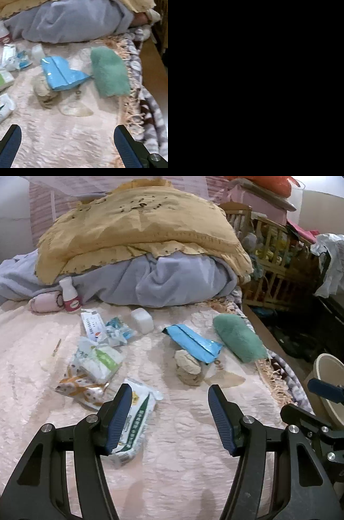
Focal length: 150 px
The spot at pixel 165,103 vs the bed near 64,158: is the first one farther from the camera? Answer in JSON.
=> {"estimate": true}
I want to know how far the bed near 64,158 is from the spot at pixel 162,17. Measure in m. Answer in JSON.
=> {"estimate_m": 1.030}
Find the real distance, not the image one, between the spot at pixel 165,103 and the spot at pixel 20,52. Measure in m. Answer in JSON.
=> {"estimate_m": 0.444}
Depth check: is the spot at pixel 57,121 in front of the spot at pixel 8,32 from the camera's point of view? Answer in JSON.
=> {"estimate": true}
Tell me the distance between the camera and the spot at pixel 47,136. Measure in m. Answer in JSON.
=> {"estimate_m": 0.210}
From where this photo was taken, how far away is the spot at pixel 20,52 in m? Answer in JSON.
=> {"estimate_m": 0.456}
